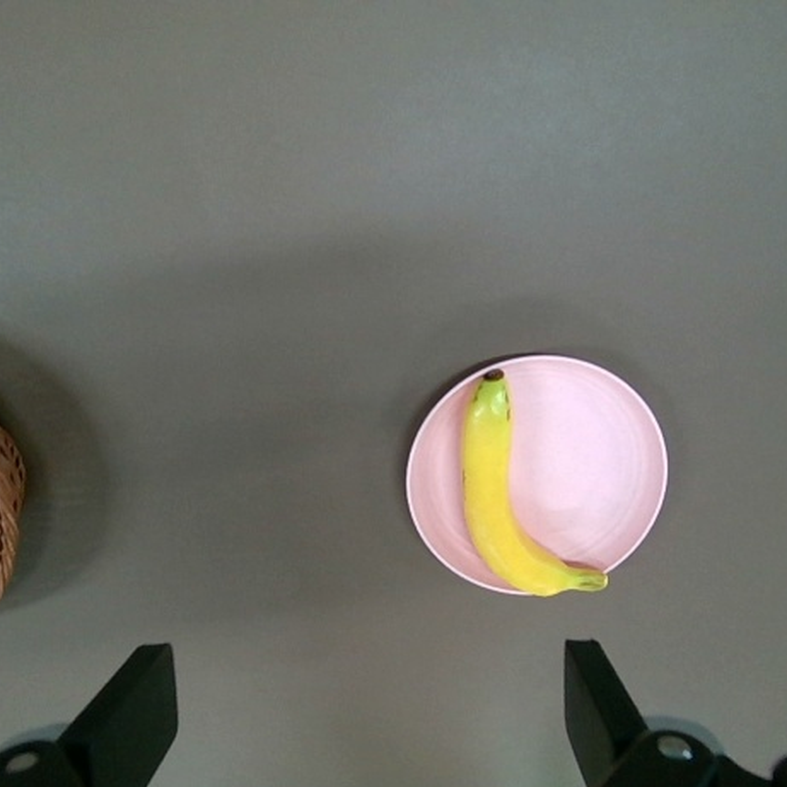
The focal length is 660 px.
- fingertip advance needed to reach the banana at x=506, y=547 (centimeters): 33.6
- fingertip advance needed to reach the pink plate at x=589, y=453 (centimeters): 35.1
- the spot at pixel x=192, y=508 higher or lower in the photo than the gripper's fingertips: higher
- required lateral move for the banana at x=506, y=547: right
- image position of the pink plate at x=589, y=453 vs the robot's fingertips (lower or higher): higher
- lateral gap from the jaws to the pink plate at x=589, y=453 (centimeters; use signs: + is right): 15.1
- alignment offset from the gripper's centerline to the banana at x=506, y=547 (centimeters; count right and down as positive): (8.5, 8.3)
